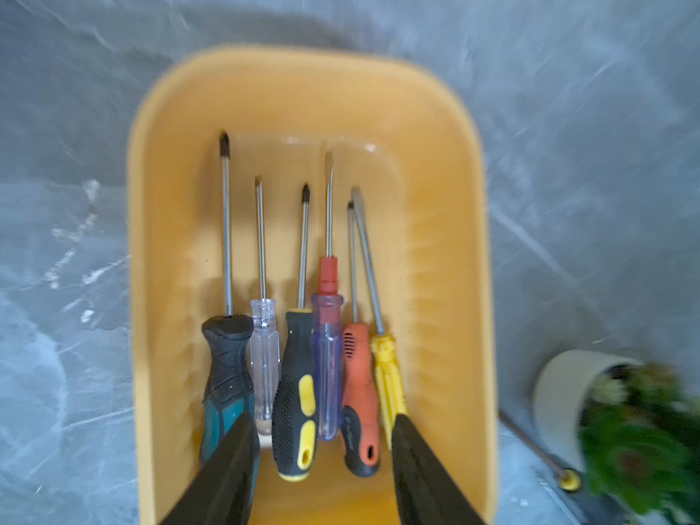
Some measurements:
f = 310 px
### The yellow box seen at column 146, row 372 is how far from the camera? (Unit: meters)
About 0.117m

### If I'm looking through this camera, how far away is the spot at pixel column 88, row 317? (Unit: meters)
About 0.164m

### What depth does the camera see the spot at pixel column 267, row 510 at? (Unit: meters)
About 0.186m

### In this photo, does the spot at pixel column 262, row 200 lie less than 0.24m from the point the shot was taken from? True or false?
True

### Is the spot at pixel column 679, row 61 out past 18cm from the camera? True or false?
True

